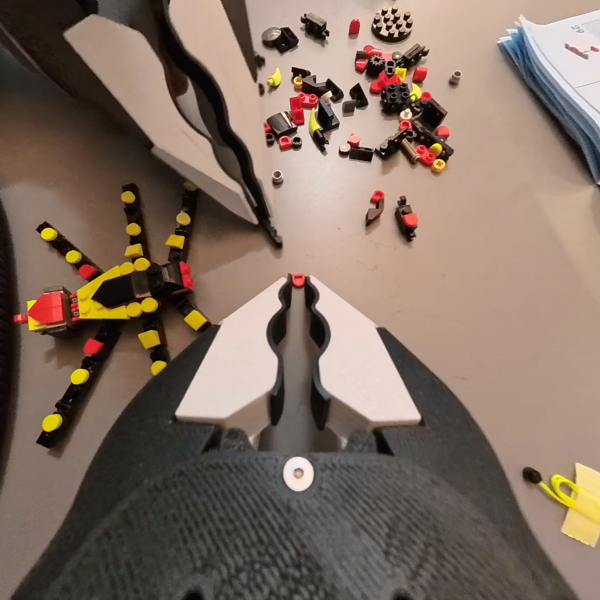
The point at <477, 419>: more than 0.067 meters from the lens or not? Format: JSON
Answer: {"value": true}
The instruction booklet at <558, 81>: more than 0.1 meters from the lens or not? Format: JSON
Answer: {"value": true}
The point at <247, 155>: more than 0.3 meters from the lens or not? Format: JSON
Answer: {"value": false}
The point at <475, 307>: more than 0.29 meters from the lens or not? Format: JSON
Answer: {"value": false}
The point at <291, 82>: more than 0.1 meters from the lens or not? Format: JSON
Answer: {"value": true}
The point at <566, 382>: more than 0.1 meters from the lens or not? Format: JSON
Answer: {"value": true}
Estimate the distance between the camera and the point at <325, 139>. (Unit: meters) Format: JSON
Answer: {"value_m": 0.175}
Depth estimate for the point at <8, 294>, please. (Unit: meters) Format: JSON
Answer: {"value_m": 0.153}
